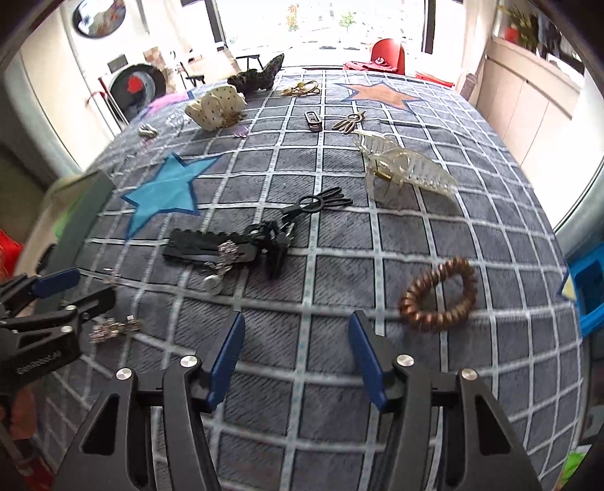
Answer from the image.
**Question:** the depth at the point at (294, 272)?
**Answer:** 14.4 cm

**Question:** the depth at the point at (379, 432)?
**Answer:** 9.2 cm

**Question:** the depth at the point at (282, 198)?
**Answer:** 17.8 cm

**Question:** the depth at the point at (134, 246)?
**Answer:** 17.3 cm

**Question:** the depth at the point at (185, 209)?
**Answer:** 18.5 cm

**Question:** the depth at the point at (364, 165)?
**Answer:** 18.7 cm

